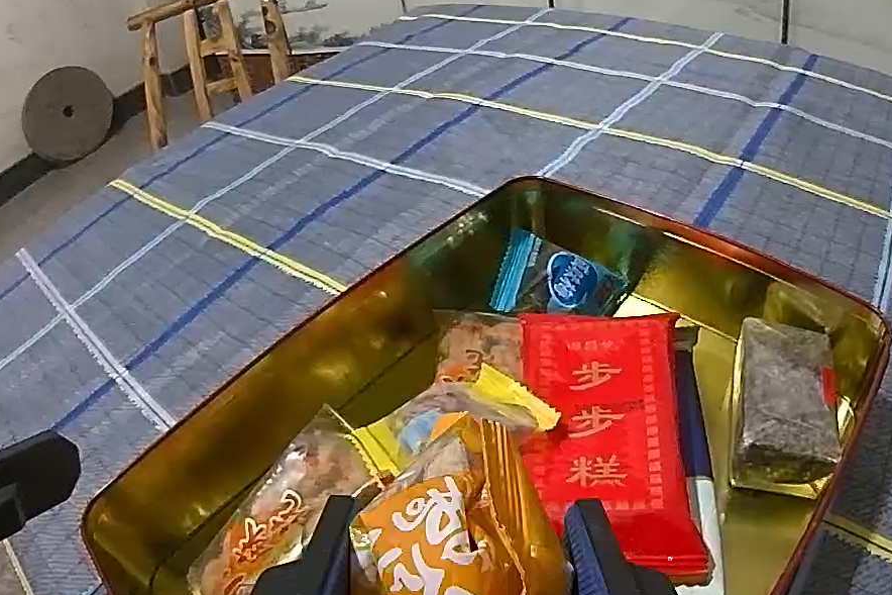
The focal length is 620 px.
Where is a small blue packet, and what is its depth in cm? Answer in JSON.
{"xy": [539, 276], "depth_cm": 26.4}
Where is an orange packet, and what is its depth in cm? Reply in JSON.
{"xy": [471, 568], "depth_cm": 9.0}
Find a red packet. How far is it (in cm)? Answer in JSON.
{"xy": [611, 450], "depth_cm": 19.0}
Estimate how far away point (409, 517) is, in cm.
10.0
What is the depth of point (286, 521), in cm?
19.0
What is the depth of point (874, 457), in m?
0.199
